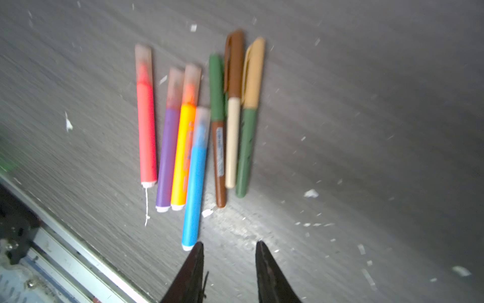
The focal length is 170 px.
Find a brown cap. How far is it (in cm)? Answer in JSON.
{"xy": [234, 44], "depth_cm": 15.5}
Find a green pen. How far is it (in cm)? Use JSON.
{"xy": [254, 55], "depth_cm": 15.2}
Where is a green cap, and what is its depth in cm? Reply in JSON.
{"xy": [215, 63], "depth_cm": 15.9}
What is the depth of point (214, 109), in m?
0.16
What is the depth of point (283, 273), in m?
0.17
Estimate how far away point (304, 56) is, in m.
0.16
